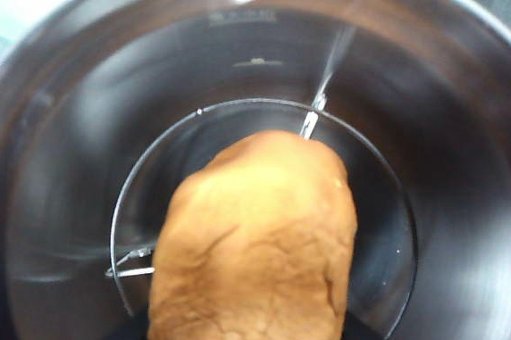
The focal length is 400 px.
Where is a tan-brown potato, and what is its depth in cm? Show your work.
Position in the image: (254, 285)
Endpoints: (155, 272), (346, 292)
Apparent span = √((346 - 155)² + (292 - 272)²) = 192 px
True span ≈ 4.6 cm
Depth = focal length × true span / apparent span = 400 × 4.6 / 192 = 9.6 cm
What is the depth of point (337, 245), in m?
0.092
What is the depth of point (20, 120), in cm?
11.1
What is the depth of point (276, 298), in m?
0.090
